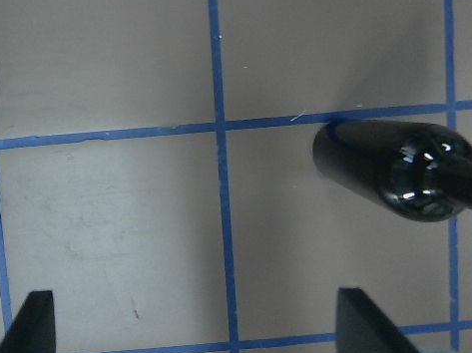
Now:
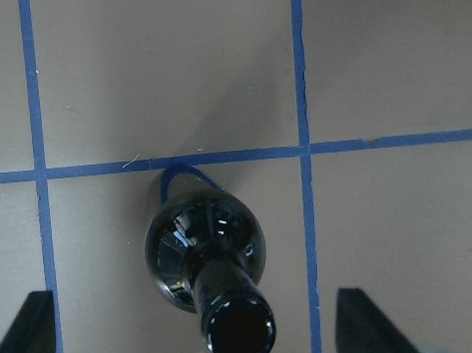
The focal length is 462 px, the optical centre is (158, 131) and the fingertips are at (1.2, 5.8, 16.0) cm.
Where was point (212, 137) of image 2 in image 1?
[369, 95]
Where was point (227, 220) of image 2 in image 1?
[448, 143]
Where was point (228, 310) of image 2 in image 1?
out of view
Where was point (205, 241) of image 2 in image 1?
[438, 160]
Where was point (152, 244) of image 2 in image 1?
[378, 170]
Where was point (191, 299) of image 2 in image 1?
[412, 204]
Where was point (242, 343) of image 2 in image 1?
out of view
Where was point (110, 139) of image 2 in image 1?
[280, 96]
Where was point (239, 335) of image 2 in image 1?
out of view
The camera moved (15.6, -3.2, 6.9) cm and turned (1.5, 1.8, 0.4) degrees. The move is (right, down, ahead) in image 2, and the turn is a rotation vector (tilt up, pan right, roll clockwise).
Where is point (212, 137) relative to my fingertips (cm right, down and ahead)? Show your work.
Same point in image 1: (369, 95)
Lens distortion: small
Corrected for the turn = (369, 95) rotated by (-1.5, -1.8, -0.4) degrees = (351, 106)
Shift in x = 351 − 212 = 139 px
Pixels from centre = 351 − 158 = 193 px
Depth = (focal length × move right − pixels from centre × move ahead) / shift = (462 × 15.6 − 193 × 6.9) / 139 = (7207.2 − 1331.7) / 139 = 5875.5 / 139 = 42.3 cm
Right of the camera = (x − centre x) × depth / focal length = (212 − 158) × 42.3 / 462 = 4.9 cm
Down from the camera = (y − centre y) × depth / focal length = (137 − 131) × 42.3 / 462 = 0.5 cm
Offset = (right, down, depth) − fingertips = (4.9, 0.5, 42.3) − (1.2, 5.8, 16.0) = (3.7, -5.3, 26.3) cm
Between the fingers? no
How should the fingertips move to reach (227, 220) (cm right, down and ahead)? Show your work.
Same point in image 1: (448, 143)
Lens distortion: small
Corrected for the turn = (448, 143) rotated by (-1.5, -1.8, -0.4) degrees = (429, 153)
Shift in x = 429 − 227 = 202 px
Pixels from centre = 429 − 158 = 271 px
Depth = (focal length × move right − pixels from centre × move ahead) / shift = (462 × 15.6 − 271 × 6.9) / 202 = (7207.2 − 1869.9) / 202 = 5337.3 / 202 = 26.4 cm
Right of the camera = (x − centre x) × depth / focal length = (227 − 158) × 26.4 / 462 = 3.9 cm
Down from the camera = (y − centre y) × depth / focal length = (220 − 131) × 26.4 / 462 = 5.1 cm
Offset = (right, down, depth) − fingertips = (3.9, 5.1, 26.4) − (1.2, 5.8, 16.0) = (2.7, -0.7, 10.4) cm
Between the fingers? no
